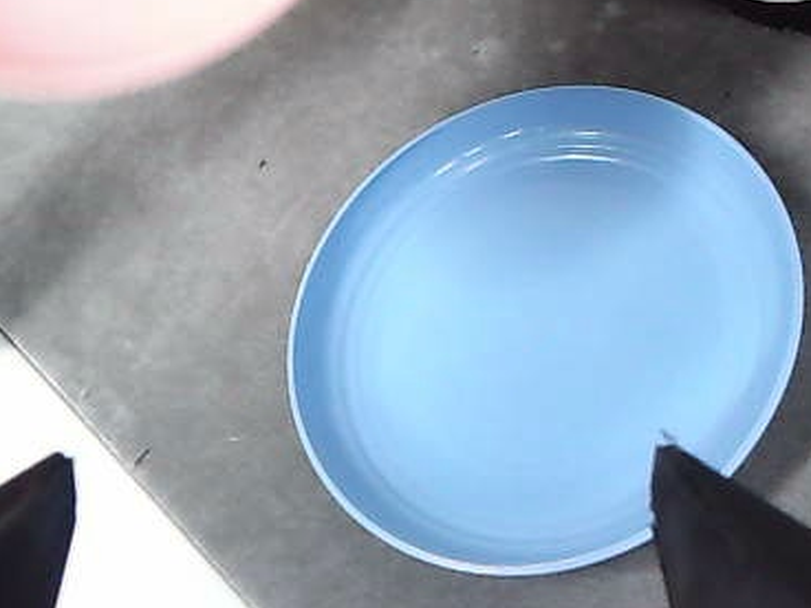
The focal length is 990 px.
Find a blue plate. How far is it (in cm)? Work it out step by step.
Location: (554, 291)
Edges: (335, 494), (754, 161)
Size in pixels = sqrt((754 - 335)**2 + (494 - 161)**2) = 535 px
Actual size ~ 19.6 cm
Distance = focal length * actual size / size in pixels = 990 * 19.6 / 535 = 36.3 cm
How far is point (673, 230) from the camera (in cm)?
37.9
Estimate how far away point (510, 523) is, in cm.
35.1
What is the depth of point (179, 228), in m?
0.515
